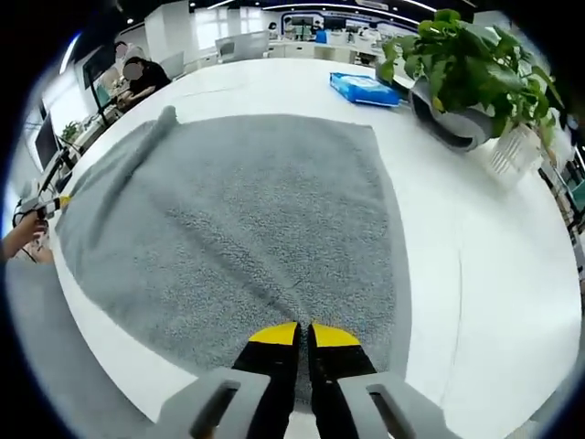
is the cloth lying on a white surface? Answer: Yes, it is.
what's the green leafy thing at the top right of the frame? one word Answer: Plant
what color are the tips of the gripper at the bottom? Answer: The gripper tips are yellow.
Is the spot at (251, 186) in excess of 8.9cm from the lens? (yes/no) Answer: Yes
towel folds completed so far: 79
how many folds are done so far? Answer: 79 towel folds are done so far.
Which object, the blue pack @ (363, 88) or the towel @ (248, 209), has more distance to the camera? Answer: The blue pack
Please report the distance between the lens and the spot at (278, 96). Answer: Roughly 31.6cm
